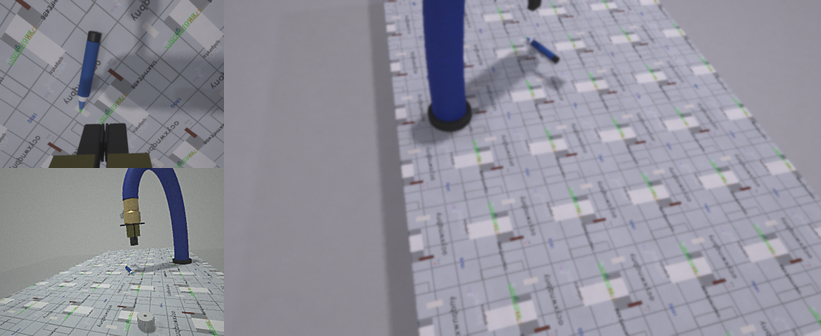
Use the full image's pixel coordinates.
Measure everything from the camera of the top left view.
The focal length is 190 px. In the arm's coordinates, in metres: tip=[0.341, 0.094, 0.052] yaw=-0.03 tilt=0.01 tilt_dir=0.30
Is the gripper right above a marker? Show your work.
Marker: pixel (88, 67)
Spot straight below the gripper: (108, 81)
Gap right in the picture: about -0.025 m
Gap up in the picture: about 0.024 m
Picture right, in the arm's axes = (cos(yaw), sin(yaw)) = (cos(-0.03), sin(-0.03)) = (1.000, -0.030)
Picture up, in the arm's axes = (-sin(yaw), cos(yaw)) = (0.030, 1.000)
Move = gap right * picture right + gap up * picture up = -0.025 * (1.000, -0.030) + 0.024 * (0.030, 1.000) = (-0.024, 0.025) m
Goal = tip + move = (0.341, 0.094) + (-0.024, 0.025) = (0.317, 0.119) m
Length of the move = sqrt((-0.024)^2 + 0.025^2) = 0.035 m
Lined up (within 0.02 m)? 0.035 >= 0.02, so no
